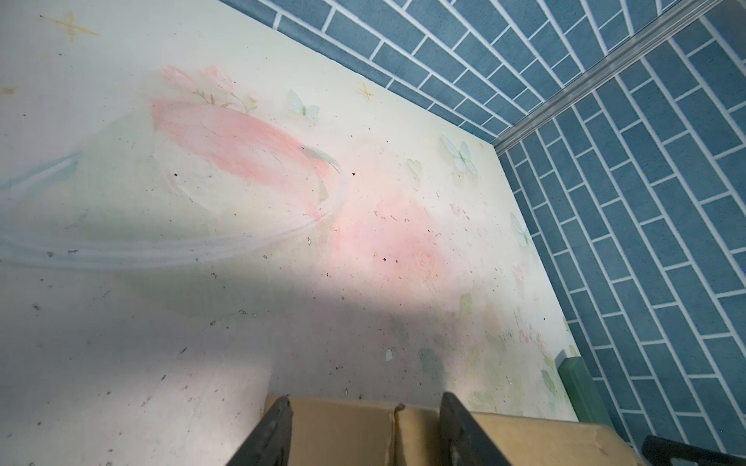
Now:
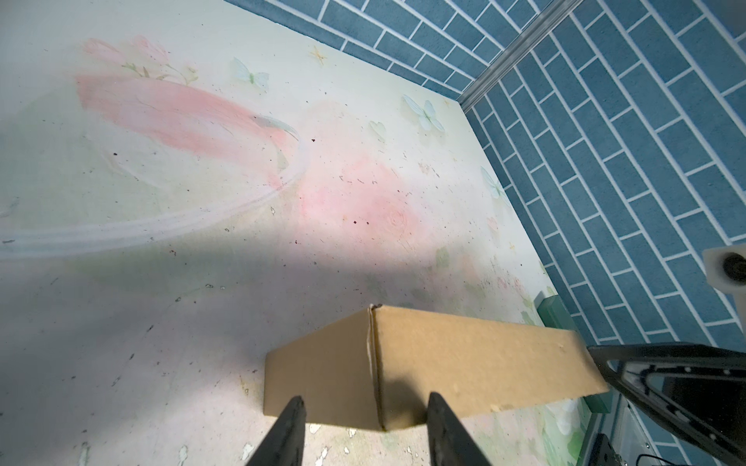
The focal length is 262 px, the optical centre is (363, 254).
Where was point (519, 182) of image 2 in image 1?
[547, 232]
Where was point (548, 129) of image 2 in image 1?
[583, 184]
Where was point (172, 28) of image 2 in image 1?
[240, 60]
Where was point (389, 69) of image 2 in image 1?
[430, 108]
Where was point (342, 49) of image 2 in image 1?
[387, 87]
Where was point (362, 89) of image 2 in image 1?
[402, 127]
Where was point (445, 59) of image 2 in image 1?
[485, 104]
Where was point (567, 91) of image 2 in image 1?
[606, 149]
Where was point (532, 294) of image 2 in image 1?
[553, 352]
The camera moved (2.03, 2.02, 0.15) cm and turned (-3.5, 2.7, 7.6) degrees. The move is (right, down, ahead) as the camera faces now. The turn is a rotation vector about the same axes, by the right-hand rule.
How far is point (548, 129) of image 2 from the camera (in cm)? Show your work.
Match in image 1: (583, 184)
Lens distortion: small, but non-square pixels can throw off triangulation
Depth ~ 63.9 cm
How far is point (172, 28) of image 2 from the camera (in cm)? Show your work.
Match in image 1: (240, 60)
Lens distortion: small, but non-square pixels can throw off triangulation
Depth ~ 27.5 cm
